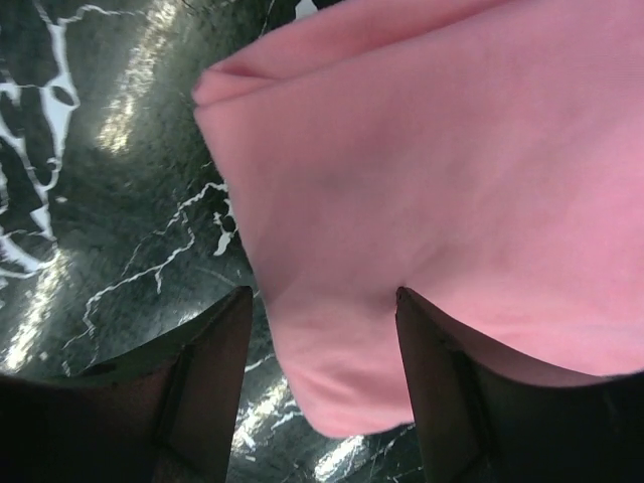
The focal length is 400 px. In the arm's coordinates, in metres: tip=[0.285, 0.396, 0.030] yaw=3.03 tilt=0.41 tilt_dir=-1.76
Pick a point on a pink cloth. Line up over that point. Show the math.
Pink cloth: pixel (444, 148)
Where the gripper would land: (321, 297)
Error right in the picture: about 0.039 m
Error up in the picture: about 0.056 m
Picture right, in the arm's axes = (cos(yaw), sin(yaw)) = (cos(3.03), sin(3.03)) = (-0.994, 0.111)
Picture up, in the arm's axes = (-sin(yaw), cos(yaw)) = (-0.111, -0.994)
Move = error right * picture right + error up * picture up = 0.039 * (-0.994, 0.111) + 0.056 * (-0.111, -0.994) = (-0.045, -0.051) m
New position = tip + move = (0.285, 0.396) + (-0.045, -0.051) = (0.240, 0.345) m
Length of the move = sqrt((-0.045)^2 + (-0.051)^2) = 0.068 m
Lined up before the move (within 0.02 m)? 0.068 >= 0.02, so no
